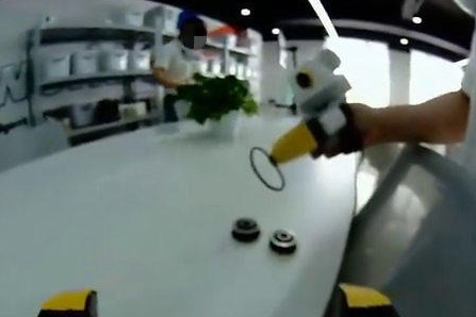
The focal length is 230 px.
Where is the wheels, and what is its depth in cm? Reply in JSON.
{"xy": [246, 231], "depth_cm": 33.3}
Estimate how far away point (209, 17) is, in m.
3.260
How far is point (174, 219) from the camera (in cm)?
39.5
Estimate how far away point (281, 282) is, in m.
0.255
